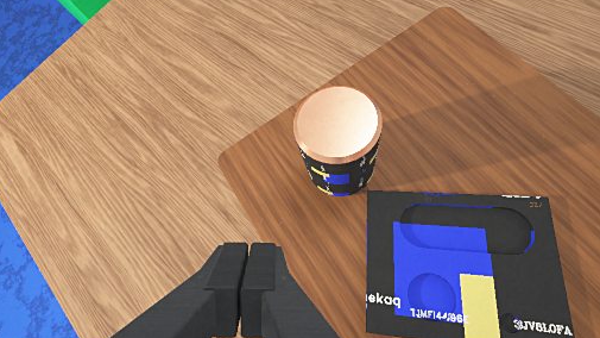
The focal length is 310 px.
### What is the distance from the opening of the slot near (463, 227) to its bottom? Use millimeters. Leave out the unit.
6

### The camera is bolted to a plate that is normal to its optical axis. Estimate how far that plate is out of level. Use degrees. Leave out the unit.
22

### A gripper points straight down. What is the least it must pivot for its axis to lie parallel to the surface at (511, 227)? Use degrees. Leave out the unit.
90

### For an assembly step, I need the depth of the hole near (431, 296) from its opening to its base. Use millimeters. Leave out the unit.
6

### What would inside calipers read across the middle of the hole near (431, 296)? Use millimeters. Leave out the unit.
42

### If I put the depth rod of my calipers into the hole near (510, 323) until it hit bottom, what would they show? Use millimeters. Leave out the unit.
4

